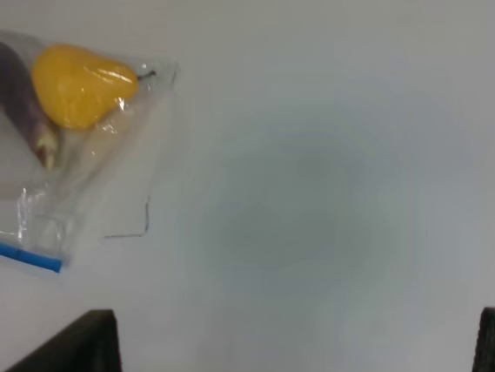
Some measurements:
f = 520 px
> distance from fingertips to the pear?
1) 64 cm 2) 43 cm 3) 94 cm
2
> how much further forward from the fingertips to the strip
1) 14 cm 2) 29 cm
2
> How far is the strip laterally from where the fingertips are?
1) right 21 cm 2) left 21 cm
2
